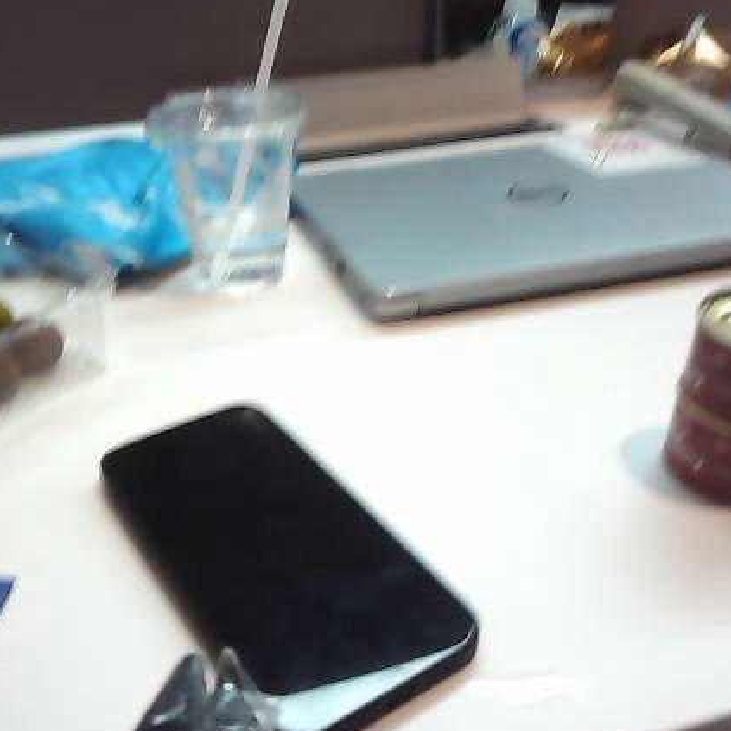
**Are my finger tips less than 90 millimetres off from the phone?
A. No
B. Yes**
A

